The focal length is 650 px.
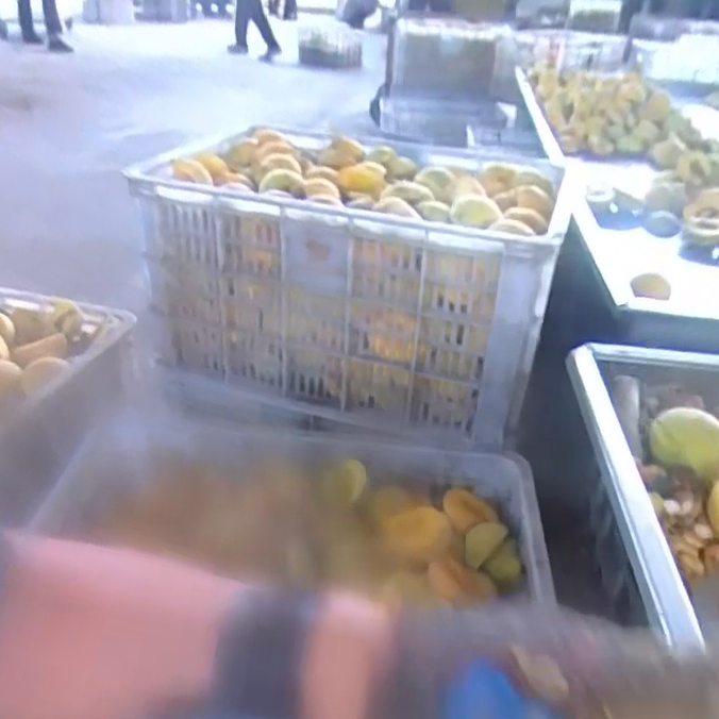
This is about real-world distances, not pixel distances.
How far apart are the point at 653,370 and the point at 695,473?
15.3 centimetres

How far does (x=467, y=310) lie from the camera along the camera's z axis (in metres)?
0.764

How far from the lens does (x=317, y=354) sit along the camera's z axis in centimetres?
85.3

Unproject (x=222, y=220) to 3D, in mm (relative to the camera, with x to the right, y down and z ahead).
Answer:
(-169, -172, 806)

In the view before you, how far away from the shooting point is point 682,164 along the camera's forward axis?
56.42 inches

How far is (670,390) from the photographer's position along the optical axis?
653 mm

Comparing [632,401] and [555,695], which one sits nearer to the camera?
[555,695]

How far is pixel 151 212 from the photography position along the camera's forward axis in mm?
844

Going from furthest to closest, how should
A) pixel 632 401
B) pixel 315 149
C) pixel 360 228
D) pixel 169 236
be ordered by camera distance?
pixel 315 149, pixel 169 236, pixel 360 228, pixel 632 401

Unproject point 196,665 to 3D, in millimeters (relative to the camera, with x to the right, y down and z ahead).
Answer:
(-65, 121, 257)

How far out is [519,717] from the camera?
0.643 ft

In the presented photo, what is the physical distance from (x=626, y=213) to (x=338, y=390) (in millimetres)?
782

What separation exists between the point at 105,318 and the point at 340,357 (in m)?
0.488

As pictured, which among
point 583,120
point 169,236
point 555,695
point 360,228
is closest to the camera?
point 555,695

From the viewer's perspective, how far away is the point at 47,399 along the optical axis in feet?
3.132

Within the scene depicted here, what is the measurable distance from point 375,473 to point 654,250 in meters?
0.688

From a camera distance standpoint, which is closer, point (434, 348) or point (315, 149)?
point (434, 348)

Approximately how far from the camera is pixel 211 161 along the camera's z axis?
96.6 cm

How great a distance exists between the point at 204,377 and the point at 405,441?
1.070ft

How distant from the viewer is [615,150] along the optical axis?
1.845 m

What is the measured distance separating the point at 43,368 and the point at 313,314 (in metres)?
0.438

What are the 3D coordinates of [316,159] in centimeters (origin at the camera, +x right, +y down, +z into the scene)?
(-6.8, -31.8, 103.1)

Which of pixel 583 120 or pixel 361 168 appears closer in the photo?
pixel 361 168
